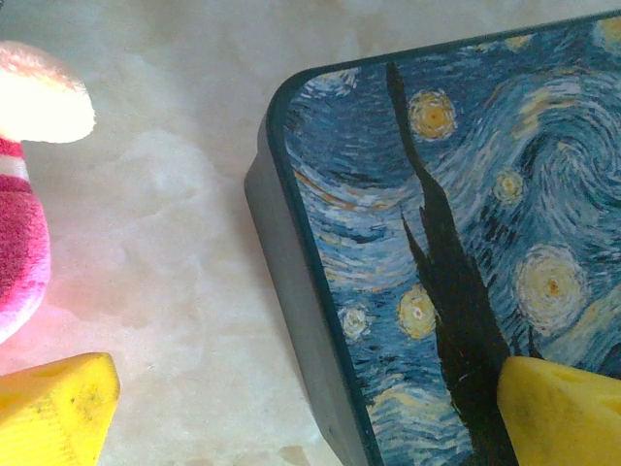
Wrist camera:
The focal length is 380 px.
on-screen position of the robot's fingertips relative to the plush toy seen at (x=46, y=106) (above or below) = below
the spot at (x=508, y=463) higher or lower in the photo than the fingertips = lower
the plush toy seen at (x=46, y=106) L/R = left
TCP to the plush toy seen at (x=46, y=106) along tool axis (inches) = 1
